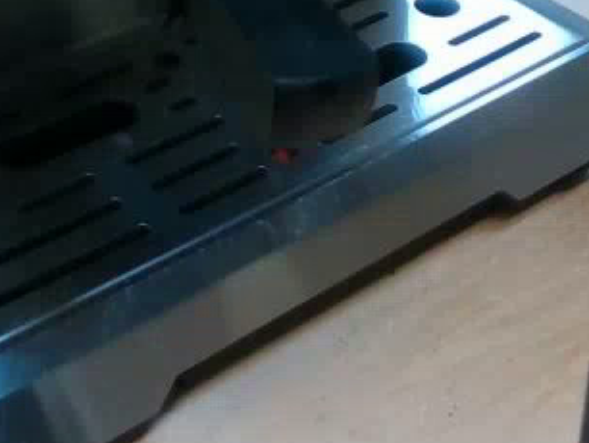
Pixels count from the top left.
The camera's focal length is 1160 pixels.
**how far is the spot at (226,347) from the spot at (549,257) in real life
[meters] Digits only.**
0.133

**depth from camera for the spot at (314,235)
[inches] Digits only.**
14.9

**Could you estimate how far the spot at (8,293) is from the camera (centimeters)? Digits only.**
33.6

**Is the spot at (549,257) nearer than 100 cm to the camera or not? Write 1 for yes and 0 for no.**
1

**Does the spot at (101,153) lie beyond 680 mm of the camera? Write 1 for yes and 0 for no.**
0

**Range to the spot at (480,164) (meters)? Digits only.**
0.423

